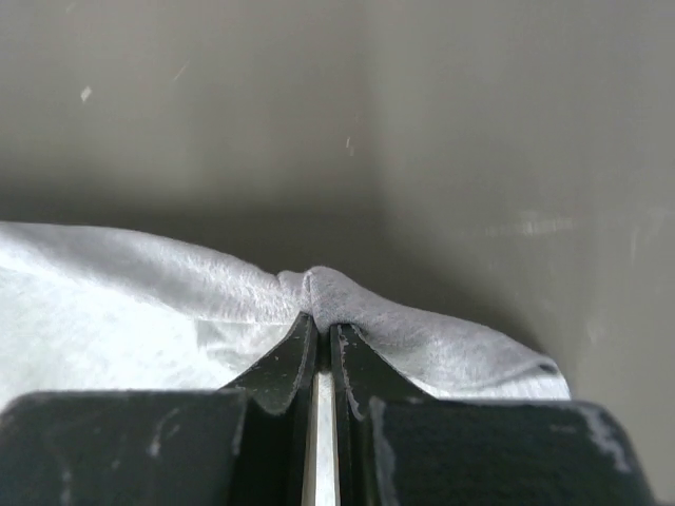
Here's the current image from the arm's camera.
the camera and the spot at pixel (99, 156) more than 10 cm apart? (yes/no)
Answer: yes
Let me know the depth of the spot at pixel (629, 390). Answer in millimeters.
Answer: Around 239 mm.
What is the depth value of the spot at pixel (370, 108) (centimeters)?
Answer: Depth: 23.2 cm.
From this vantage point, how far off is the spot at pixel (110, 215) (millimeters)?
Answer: Roughly 289 mm.
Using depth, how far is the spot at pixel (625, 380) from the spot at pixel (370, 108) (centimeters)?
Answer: Roughly 21.6 cm.
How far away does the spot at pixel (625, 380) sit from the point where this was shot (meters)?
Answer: Roughly 0.238 m from the viewpoint.
